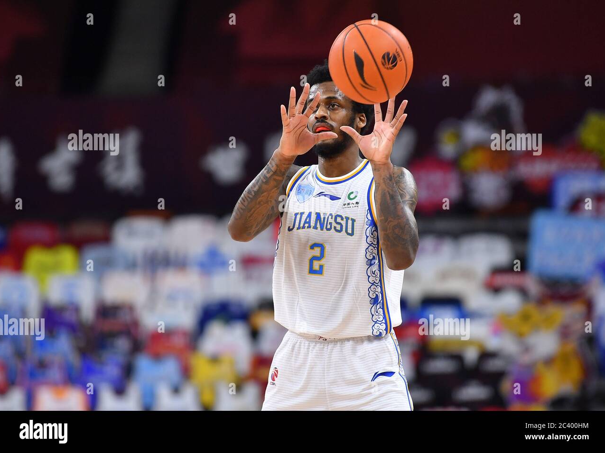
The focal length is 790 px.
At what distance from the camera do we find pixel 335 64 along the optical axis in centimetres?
358

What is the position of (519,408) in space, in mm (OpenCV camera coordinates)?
(1836, 1545, 6723)

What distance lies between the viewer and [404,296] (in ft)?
22.6

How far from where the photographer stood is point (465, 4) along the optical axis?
23.3 ft

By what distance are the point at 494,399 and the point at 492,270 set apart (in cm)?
110

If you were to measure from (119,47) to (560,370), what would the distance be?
4.85m

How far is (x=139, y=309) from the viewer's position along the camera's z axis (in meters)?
6.91

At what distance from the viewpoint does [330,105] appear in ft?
12.0

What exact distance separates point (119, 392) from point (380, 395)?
398cm

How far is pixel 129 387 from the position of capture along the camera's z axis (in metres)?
6.76

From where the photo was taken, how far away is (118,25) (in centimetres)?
723

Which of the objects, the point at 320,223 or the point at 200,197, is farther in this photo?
the point at 200,197

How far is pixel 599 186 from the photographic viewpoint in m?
6.95

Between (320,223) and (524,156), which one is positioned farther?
(524,156)

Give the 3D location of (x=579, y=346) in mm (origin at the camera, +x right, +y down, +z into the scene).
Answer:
(2393, 1034, 6854)

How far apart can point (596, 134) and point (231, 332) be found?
3.63 m

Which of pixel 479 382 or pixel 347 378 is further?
pixel 479 382

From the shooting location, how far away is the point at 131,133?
7081 millimetres

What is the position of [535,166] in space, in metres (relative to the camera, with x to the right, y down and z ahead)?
(2.04, -0.52, 6.94)

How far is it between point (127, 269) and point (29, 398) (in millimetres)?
1360

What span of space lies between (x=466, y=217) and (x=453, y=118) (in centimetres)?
88
